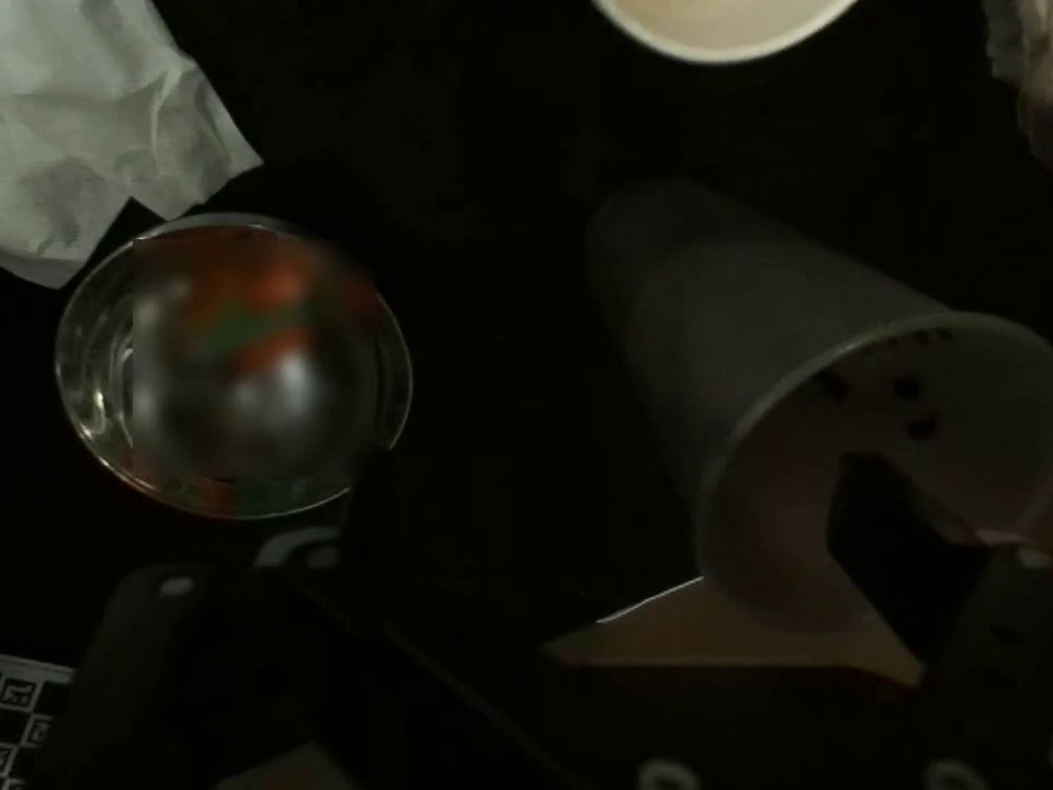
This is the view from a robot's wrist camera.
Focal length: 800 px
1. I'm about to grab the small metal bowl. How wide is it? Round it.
about 5 inches
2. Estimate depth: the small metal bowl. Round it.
about 12 inches
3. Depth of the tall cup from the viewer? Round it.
about 9 inches
